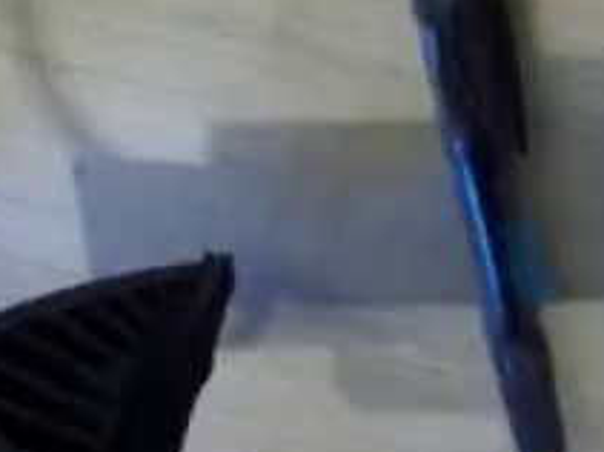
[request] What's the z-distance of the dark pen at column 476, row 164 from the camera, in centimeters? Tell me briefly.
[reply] I'd say 19.8 centimetres.
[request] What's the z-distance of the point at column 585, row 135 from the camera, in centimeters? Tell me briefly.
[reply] I'd say 20.2 centimetres.
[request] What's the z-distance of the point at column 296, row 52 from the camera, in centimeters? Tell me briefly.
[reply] I'd say 20.2 centimetres.
